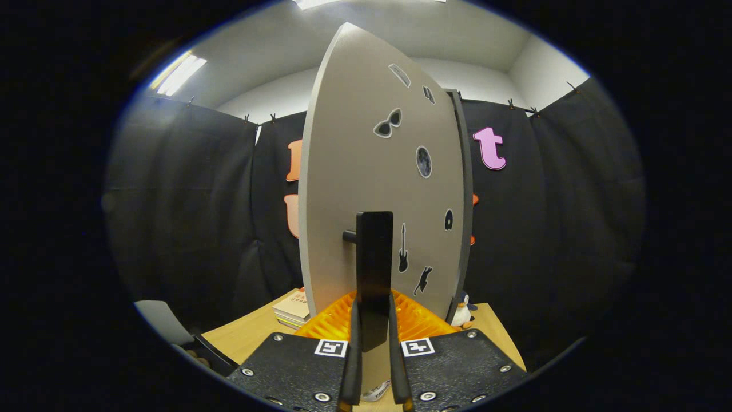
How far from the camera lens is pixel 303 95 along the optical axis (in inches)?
45.08

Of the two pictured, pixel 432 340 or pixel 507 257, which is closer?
pixel 432 340

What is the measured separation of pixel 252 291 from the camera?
2.960ft

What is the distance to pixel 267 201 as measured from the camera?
3.394ft

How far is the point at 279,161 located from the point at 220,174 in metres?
0.410

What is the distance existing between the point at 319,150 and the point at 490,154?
97.6cm

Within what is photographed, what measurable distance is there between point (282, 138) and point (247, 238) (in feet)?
2.528

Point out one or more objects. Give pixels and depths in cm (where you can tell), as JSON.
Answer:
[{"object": "wooden table", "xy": [246, 338]}, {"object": "small penguin toy", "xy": [461, 312], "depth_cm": 59.6}]

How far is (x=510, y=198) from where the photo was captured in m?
0.758

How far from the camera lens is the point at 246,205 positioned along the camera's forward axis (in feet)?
3.244

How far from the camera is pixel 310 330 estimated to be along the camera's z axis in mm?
82

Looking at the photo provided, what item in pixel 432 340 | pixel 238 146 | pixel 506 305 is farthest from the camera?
pixel 238 146

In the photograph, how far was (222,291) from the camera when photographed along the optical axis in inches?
29.70

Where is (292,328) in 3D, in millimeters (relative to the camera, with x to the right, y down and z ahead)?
(-310, 515, 552)

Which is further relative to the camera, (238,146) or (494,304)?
(238,146)

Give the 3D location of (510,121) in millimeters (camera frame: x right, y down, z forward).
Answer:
(792, -602, 717)

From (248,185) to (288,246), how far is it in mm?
533

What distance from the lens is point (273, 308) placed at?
1.878 feet
